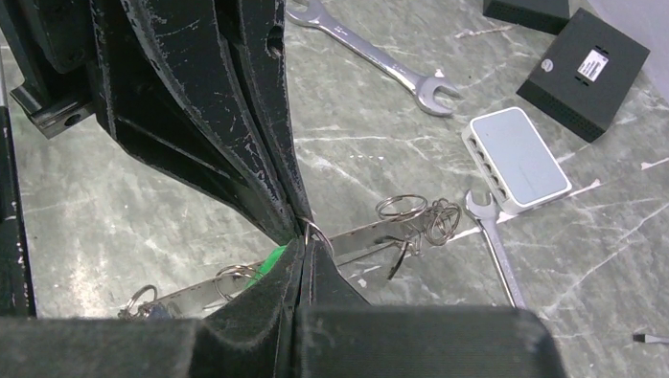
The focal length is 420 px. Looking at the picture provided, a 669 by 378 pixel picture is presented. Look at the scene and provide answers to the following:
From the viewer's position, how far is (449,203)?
1.347 ft

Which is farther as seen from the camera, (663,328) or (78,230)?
(663,328)

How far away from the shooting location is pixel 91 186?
0.36m

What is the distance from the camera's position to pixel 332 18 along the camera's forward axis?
1.582ft

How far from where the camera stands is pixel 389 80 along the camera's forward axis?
0.46m

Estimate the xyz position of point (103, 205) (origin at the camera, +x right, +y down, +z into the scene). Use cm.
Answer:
(-20.2, 1.4, 35.7)

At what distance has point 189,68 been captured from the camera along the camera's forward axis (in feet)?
0.34

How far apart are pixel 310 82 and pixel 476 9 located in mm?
252

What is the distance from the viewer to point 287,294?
0.304 feet

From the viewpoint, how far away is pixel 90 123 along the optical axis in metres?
0.39

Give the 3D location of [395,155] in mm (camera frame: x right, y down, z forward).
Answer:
(61, -34, 424)

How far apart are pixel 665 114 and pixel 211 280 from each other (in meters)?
0.56

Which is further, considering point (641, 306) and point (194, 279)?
point (641, 306)

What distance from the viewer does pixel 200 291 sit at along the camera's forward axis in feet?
1.10

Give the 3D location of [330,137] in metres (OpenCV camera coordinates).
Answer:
(-0.005, -0.052, 0.421)

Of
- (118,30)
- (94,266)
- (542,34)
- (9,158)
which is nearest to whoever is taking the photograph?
(118,30)

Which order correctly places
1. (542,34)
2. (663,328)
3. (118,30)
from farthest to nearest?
(542,34) > (663,328) > (118,30)

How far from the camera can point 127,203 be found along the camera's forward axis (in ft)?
1.18

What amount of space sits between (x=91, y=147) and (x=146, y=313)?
16.4 cm

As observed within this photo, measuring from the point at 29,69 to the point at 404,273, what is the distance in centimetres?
31.7

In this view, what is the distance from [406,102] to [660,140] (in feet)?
1.01

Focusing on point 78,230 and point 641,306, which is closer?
point 78,230

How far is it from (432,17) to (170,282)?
16.66 inches
